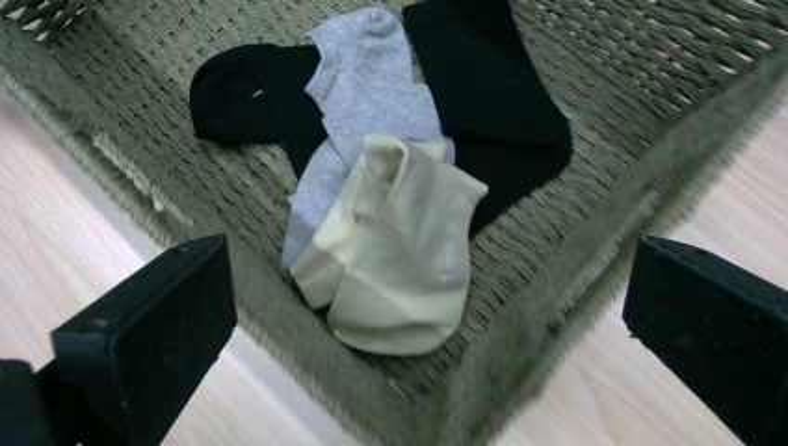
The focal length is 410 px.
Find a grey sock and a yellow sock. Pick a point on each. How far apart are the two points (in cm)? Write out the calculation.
Grey sock: at (367, 103), depth ≈ 25.7 cm
Yellow sock: at (400, 251), depth ≈ 23.2 cm
Offset across the image ≈ 9.5 cm
Depth offset = 25.7 - 23.2 = 2.5 cm
Distance = √(offset across the image² + depth offset²) = √(9.5² + 2.5²) = 9.8 cm
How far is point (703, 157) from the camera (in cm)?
15.5
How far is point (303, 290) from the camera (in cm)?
23.5
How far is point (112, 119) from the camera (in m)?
0.28
